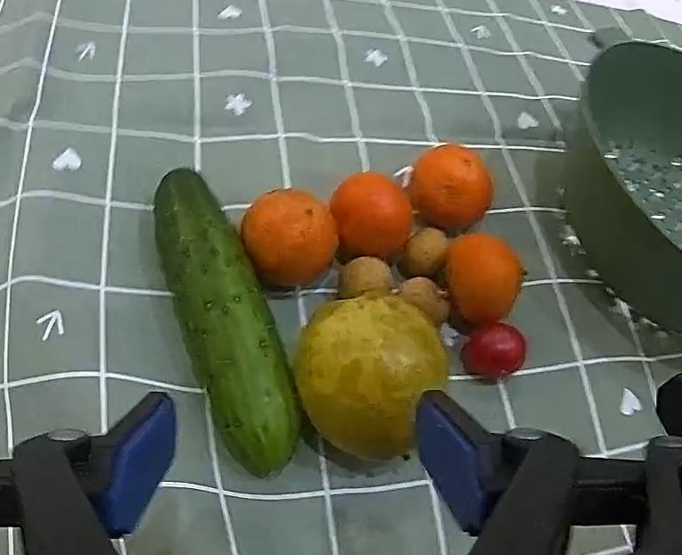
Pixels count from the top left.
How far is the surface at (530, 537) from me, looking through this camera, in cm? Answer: 7.4
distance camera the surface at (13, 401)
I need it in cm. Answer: 25.8
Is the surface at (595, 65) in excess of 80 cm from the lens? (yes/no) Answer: No
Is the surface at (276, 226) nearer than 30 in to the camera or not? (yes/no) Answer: Yes
